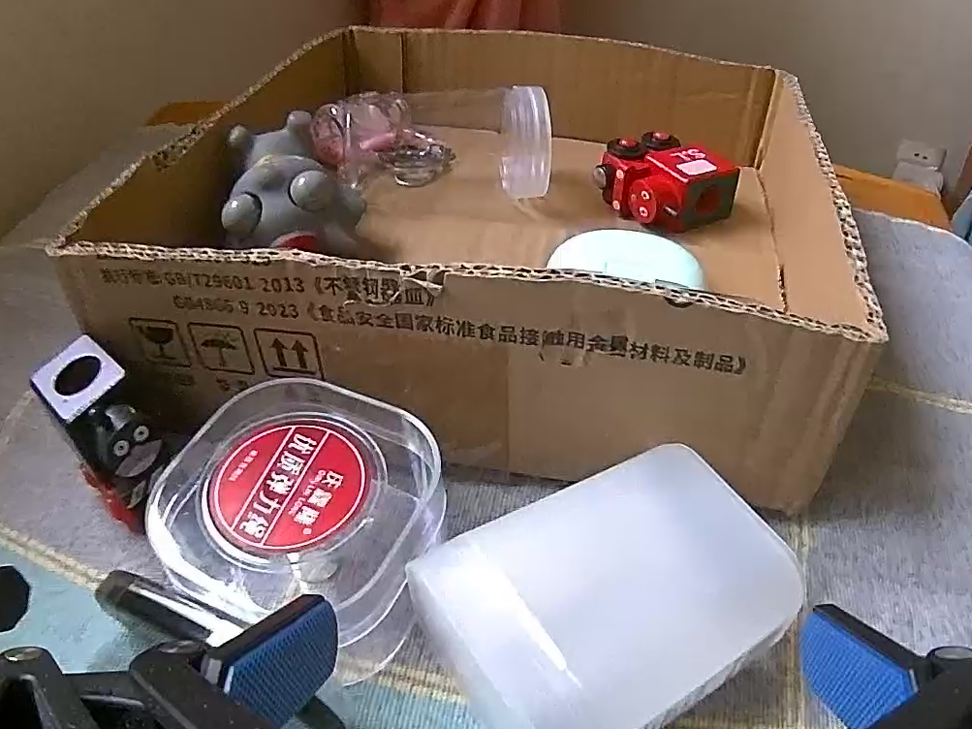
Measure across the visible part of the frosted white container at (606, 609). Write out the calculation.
Physical size ≈ 6.3 cm
Opposite edges: (546, 496), (682, 713)
Apparent size = √((682 − 546)² + (713 − 496)²) = 256 px
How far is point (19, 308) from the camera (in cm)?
27.3
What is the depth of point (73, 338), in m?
0.26
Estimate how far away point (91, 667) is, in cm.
17.4
